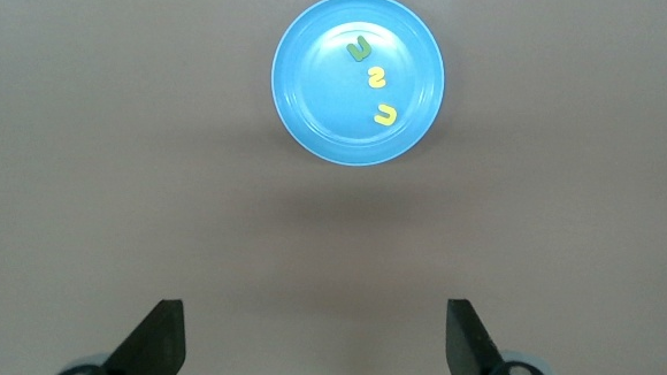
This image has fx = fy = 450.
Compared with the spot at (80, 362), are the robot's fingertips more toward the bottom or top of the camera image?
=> The robot's fingertips are closer to the top edge than the spot at (80, 362).
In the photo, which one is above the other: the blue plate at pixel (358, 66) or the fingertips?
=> The blue plate at pixel (358, 66) appears above the fingertips in the photo.
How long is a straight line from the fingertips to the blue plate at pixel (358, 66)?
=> 15.3in in a straight line.
